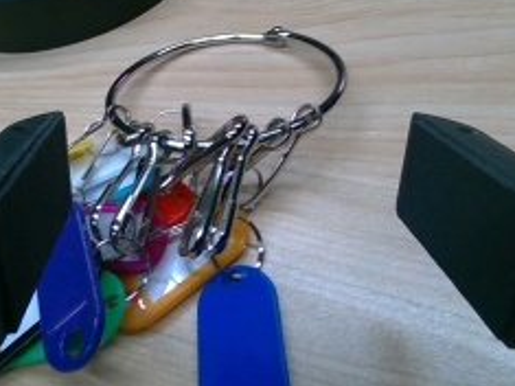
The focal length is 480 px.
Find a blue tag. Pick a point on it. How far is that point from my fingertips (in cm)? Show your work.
Where the fingertips would meet: at (234, 152), depth ≈ 11.2 cm
Blue tag: at (239, 341), depth ≈ 11.5 cm
Forward = object depth − fingertip depth = 11.5 − 11.2 = 0.3 cm
Right of the fingertips ≈ 0.2 cm
Down from the fingertips ≈ 4.6 cm
Straight-line distance = √(forward² + right² + down²) = √(0.3² + 0.2² + 4.6²) = 4.6 cm
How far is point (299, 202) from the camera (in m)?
0.146
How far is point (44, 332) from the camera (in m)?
0.116
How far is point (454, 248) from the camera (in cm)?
8.2
